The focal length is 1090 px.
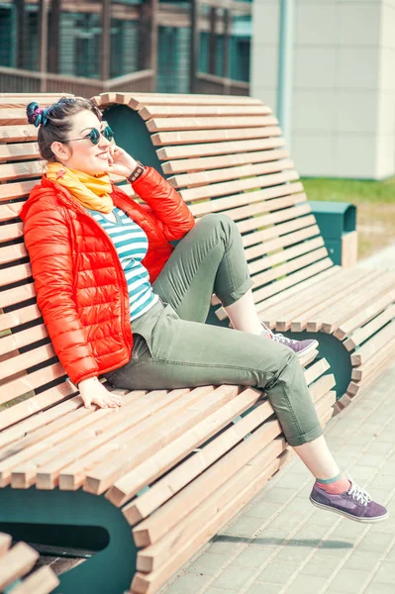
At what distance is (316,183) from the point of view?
69.7 feet

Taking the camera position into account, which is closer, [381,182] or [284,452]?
[284,452]

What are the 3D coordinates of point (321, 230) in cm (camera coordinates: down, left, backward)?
(-45, -84, -740)

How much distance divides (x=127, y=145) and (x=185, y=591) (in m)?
2.45

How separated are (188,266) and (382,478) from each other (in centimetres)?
126

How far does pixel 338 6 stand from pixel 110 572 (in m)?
20.4

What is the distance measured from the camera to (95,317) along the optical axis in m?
3.73

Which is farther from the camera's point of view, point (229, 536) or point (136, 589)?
point (229, 536)

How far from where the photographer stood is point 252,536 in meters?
4.05

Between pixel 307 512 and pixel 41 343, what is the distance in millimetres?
1262

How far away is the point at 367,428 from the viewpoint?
5445 millimetres

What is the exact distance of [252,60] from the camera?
22.7m

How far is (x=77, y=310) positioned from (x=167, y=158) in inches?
68.9

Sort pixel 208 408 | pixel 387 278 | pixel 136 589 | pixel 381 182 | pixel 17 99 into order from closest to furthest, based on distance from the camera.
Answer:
pixel 136 589 < pixel 208 408 < pixel 17 99 < pixel 387 278 < pixel 381 182

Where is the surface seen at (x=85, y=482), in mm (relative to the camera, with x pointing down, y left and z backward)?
(493, 297, -2900)

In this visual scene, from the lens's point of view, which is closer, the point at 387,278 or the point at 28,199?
the point at 28,199

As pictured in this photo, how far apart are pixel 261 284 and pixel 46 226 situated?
7.58ft

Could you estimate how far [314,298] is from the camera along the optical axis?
5742 millimetres

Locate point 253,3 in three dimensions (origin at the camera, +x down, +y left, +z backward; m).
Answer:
(-5.96, -1.15, -22.20)

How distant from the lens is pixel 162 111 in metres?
5.38

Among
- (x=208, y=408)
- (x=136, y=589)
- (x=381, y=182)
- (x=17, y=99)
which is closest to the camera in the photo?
(x=136, y=589)

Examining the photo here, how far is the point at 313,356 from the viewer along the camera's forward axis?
4.54 meters

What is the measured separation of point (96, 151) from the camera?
12.8ft
